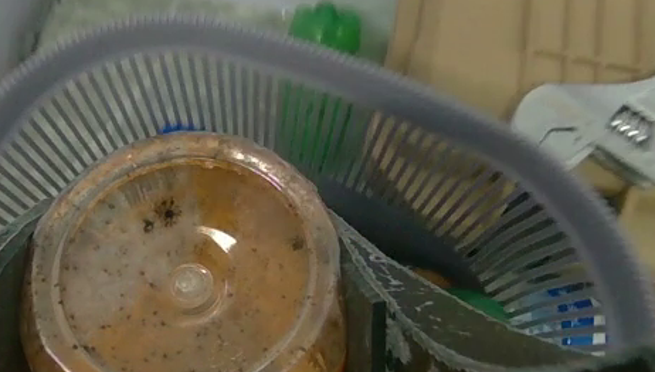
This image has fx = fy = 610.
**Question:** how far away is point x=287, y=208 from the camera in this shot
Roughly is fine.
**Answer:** 12 cm

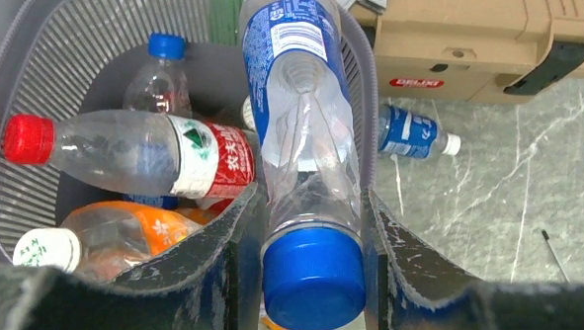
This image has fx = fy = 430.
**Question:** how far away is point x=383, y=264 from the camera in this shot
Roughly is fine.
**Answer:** 9 cm

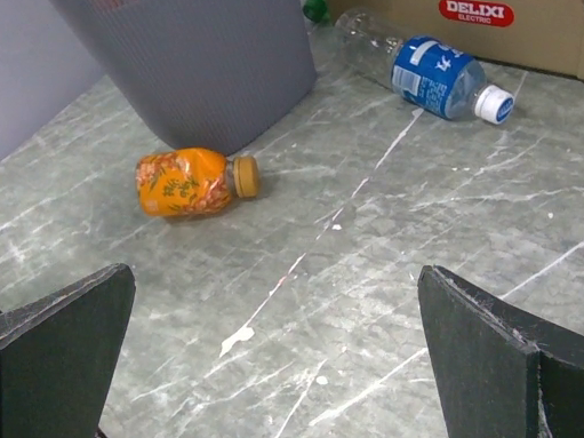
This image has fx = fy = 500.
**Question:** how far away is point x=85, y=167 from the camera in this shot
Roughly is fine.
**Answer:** 63 cm

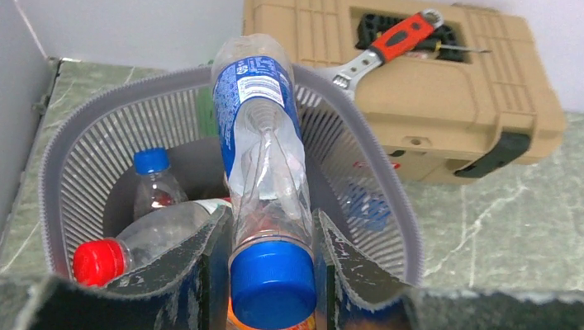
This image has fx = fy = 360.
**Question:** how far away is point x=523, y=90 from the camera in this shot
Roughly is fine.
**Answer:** 48 cm

